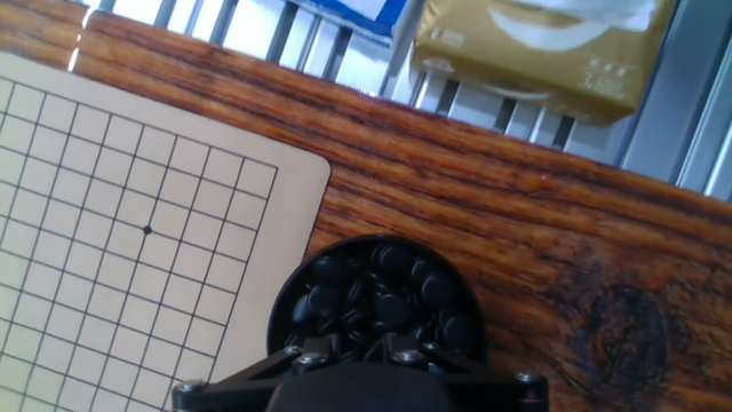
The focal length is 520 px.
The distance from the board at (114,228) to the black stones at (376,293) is 18.6 cm.
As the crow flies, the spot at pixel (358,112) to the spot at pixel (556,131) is 13.2 cm.
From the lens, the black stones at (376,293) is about 30.7 cm away.
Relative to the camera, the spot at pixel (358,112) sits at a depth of 34.6 cm.
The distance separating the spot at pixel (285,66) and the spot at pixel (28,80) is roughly 17.6 cm.
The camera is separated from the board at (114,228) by 35.2 cm.
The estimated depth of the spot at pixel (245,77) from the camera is 34.8 cm.
